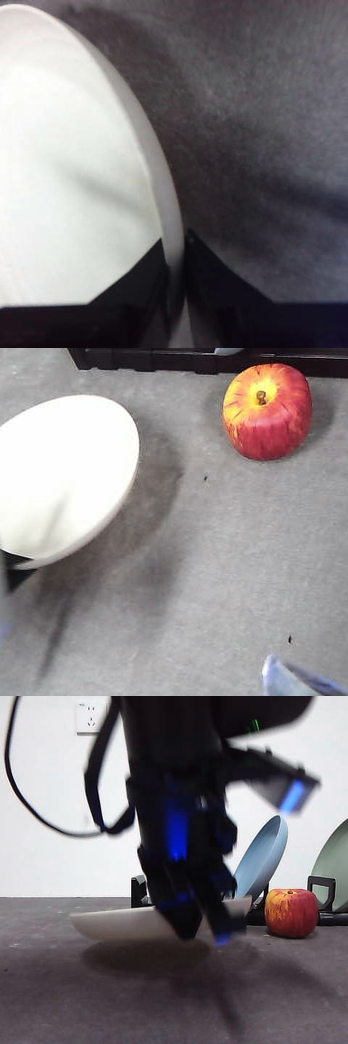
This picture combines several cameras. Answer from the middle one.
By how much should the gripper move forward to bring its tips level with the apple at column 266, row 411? Only counting the approach direction, the apple at column 266, row 411 is forward of the fingertip plane by 253 millimeters.
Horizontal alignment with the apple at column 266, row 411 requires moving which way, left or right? In the photo, the apple at column 266, row 411 is found to the right of the gripper.
